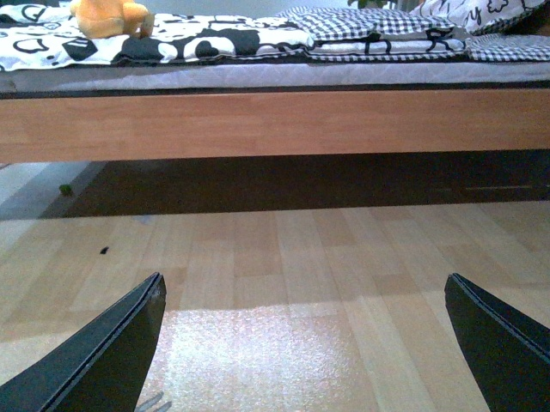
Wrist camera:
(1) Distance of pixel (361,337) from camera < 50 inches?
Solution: Yes.
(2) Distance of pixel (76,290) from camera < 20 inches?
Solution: No.
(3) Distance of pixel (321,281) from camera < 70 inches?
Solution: Yes.
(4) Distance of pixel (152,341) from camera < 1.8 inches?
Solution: No.
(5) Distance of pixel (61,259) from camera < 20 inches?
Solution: No.
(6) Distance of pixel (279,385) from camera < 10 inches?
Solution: No.
